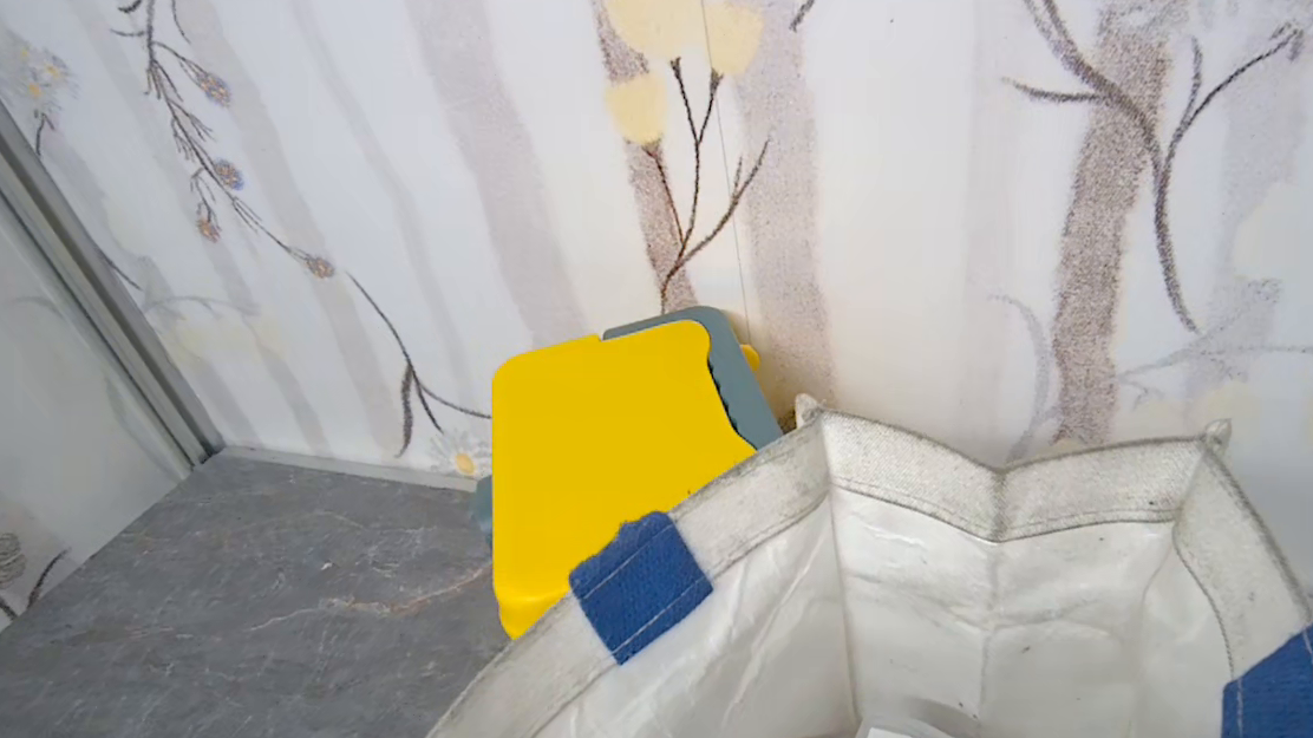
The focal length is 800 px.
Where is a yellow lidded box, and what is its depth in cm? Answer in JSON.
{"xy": [605, 462], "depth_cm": 42.9}
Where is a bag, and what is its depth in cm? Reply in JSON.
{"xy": [1012, 562], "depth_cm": 26.5}
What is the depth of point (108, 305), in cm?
71.9
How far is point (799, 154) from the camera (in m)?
0.464
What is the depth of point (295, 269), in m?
0.638
